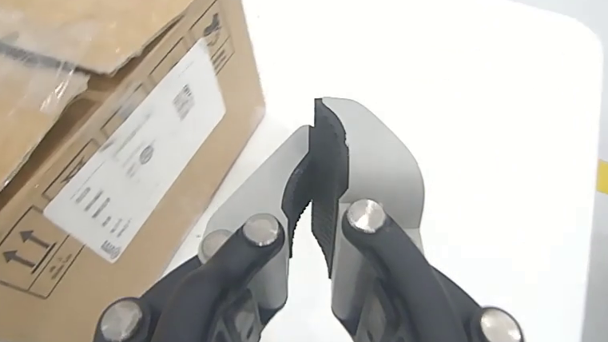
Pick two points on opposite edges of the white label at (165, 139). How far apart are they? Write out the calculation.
True span ≈ 12.9 cm
Edge pixels: (76, 238), (218, 82)
Apparent span = sqrt((218 - 76)^2 + (238 - 82)^2) = 211 px
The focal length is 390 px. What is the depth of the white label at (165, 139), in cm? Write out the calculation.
Depth = focal length * true span / apparent span = 390 * 12.9 / 211 = 23.8 cm
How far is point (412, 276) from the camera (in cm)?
7.9
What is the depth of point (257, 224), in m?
0.09
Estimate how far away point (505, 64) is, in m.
0.41
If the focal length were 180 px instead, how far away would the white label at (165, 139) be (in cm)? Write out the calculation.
Depth = focal length * true span / apparent span = 180 * 12.9 / 211 = 11.0 cm
